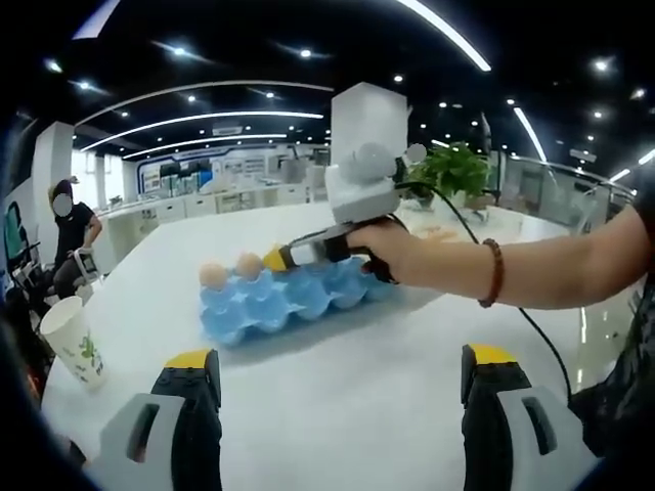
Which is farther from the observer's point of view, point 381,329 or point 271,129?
point 271,129

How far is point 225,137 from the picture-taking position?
4.51 m

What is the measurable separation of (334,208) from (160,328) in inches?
10.45

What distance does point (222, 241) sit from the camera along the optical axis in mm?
520

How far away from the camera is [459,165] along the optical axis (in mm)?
728

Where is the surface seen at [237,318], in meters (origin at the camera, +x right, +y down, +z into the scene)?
(-0.099, 0.070, 0.195)

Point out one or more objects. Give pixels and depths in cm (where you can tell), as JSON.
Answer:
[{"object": "paper cup", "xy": [69, 343]}, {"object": "blue egg tray", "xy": [297, 298], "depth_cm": 23.1}, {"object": "potted plant", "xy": [452, 169], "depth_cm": 72.9}]

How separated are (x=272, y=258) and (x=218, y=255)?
250 millimetres

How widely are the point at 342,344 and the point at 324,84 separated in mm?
4456

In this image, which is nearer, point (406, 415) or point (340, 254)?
point (406, 415)

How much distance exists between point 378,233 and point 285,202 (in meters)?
2.67

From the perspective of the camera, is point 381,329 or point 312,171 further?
point 312,171

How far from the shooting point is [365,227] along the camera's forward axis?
0.22 meters

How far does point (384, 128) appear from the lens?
3.23 meters

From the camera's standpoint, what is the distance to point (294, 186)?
2733 millimetres

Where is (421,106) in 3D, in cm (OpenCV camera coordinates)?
(182.4, -306.2, 368.3)

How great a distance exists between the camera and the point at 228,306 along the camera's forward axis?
20.6 centimetres

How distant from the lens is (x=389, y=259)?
0.21 m
